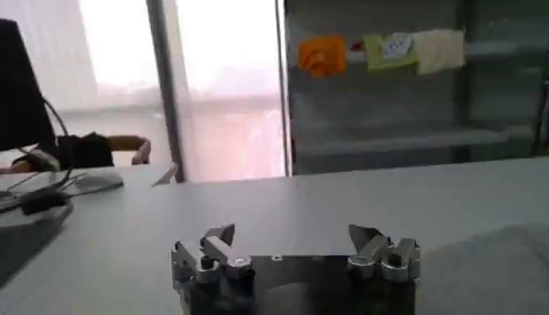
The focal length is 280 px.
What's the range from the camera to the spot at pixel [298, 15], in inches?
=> 57 inches.
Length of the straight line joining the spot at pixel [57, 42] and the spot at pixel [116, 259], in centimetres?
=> 188 centimetres.
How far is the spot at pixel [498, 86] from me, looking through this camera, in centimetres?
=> 126 centimetres.
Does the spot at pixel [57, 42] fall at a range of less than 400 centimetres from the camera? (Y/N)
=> Y.
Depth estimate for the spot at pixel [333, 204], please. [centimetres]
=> 50 centimetres.
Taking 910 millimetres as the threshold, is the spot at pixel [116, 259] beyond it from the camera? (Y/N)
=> N.
